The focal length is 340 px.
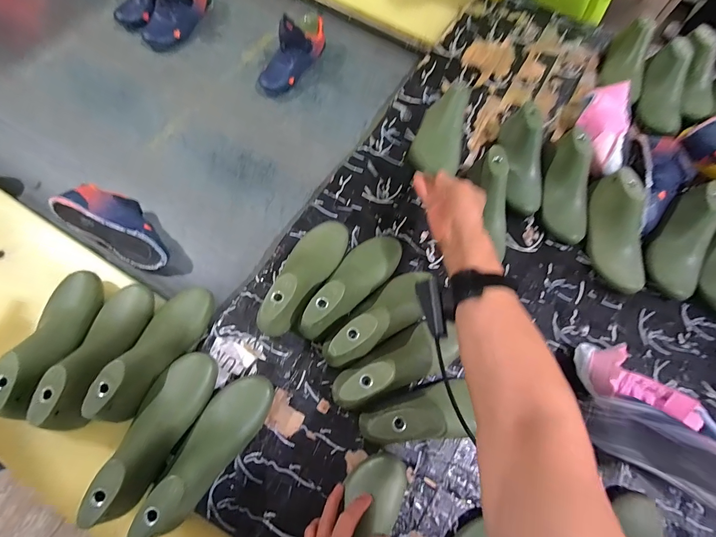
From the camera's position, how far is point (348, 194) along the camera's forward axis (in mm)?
597

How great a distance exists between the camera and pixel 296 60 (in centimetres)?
72.6

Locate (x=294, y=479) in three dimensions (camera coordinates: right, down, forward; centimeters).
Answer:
(-8.2, 27.0, 43.8)

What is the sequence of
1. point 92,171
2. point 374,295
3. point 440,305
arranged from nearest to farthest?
point 440,305, point 374,295, point 92,171

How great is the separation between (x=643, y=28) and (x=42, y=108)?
1.195 metres

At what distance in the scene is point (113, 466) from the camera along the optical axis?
1.191 ft

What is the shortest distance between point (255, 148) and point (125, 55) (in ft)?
1.243

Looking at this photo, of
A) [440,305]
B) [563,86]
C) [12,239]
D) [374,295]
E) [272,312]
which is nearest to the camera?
[440,305]

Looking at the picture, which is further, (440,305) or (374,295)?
(374,295)

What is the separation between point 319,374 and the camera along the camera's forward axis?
19.12 inches

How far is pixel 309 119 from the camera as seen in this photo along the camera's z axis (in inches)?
28.52

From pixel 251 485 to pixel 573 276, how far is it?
56.9cm

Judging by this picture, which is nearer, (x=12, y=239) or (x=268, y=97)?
(x=12, y=239)

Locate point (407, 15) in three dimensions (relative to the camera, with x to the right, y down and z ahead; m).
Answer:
(0.120, -0.618, 0.833)

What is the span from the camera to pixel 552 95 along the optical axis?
28.12 inches

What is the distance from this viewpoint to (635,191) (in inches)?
20.89

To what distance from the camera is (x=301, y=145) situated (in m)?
0.701

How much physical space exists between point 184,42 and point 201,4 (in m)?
0.106

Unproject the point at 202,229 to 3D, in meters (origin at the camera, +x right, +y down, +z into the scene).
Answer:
(-0.283, -0.071, 0.624)

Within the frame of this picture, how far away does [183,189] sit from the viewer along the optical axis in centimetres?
65.1

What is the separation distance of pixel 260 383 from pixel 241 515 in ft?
0.509

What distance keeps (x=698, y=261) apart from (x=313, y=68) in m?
0.826

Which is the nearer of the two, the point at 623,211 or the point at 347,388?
the point at 347,388
